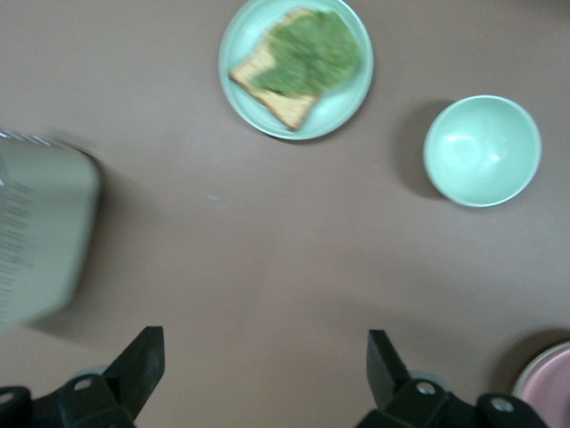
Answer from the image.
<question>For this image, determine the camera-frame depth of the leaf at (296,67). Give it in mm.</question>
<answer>About 439 mm.</answer>
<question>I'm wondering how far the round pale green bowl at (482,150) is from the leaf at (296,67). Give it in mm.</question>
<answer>About 269 mm.</answer>
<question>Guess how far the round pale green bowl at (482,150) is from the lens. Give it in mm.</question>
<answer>About 457 mm.</answer>
